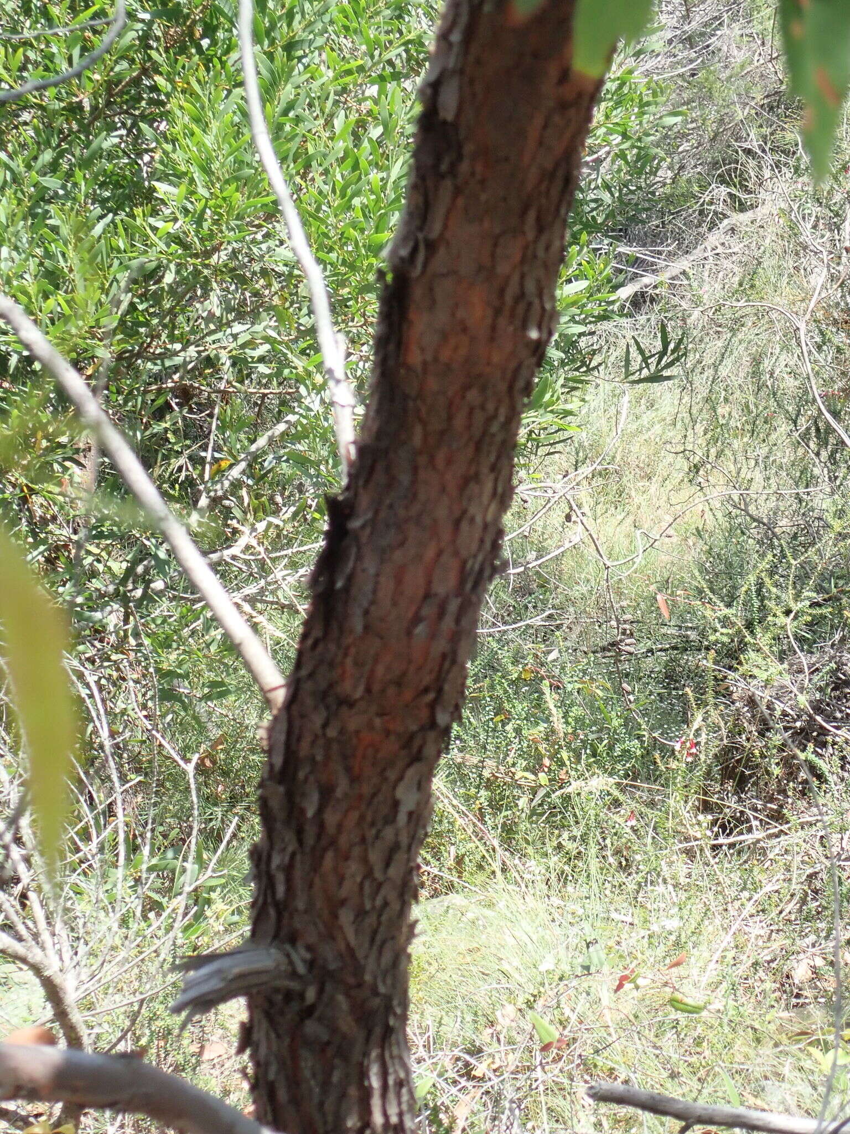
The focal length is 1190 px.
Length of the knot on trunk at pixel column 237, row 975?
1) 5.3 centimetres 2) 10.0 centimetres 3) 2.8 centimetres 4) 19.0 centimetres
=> 2) 10.0 centimetres
